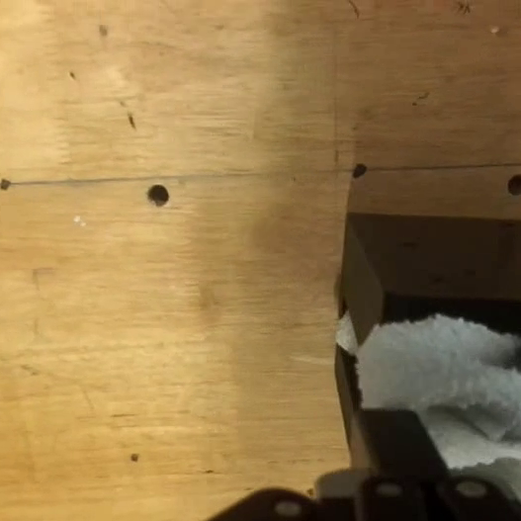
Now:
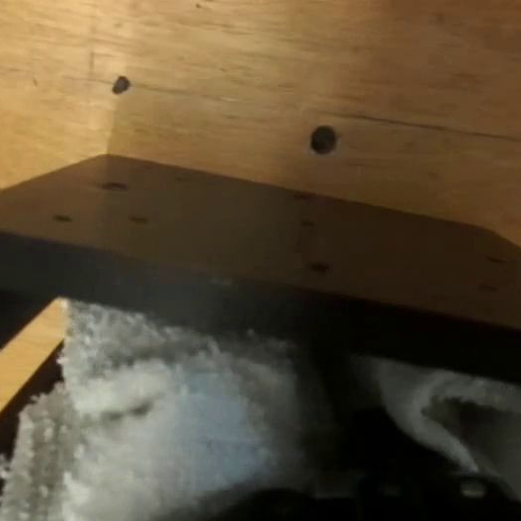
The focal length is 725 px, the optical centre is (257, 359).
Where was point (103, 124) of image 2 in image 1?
[347, 201]
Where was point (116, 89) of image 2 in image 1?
[355, 174]
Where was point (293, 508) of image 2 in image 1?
on the gripper
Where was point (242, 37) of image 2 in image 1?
[449, 120]
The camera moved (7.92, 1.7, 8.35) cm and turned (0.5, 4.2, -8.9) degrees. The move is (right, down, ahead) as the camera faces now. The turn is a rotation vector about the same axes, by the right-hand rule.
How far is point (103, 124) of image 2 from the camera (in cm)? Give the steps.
In image 1: (347, 201)
Lens distortion: small
Corrected for the turn = (347, 201) rotated by (-0.5, -4.2, 8.9) degrees = (316, 220)
Shift in x = 316 − 103 = 213 px
Pixels from centre = 316 − 257 = 59 px
Depth = (focal length × move right − pixels from centre × move ahead) / shift = (725 × 7.92 − 59 × 8.35) / 213 = (5742 − 492.65) / 213 = 5249.35 / 213 = 24.6 cm
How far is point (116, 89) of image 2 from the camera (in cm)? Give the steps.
In image 1: (355, 174)
Lens distortion: small
Corrected for the turn = (355, 174) rotated by (-0.5, -4.2, 8.9) degrees = (328, 195)
Shift in x = 328 − 116 = 212 px
Pixels from centre = 328 − 257 = 71 px
Depth = (focal length × move right − pixels from centre × move ahead) / shift = (725 × 7.92 − 71 × 8.35) / 212 = (5742 − 592.85) / 212 = 5149.15 / 212 = 24.3 cm
